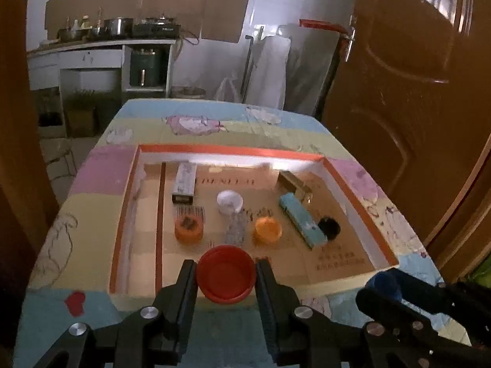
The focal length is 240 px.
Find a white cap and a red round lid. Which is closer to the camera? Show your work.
White cap: at (230, 200), depth ≈ 28.3 cm
Red round lid: at (225, 279), depth ≈ 11.8 cm
Depths: 11.8 < 28.3
Answer: red round lid
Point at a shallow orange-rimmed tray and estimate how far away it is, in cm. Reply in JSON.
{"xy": [230, 151], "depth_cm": 35.4}
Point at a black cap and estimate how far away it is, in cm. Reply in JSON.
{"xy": [328, 226], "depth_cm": 28.1}
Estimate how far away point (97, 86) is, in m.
1.580
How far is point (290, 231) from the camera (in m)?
0.281
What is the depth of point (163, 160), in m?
0.342
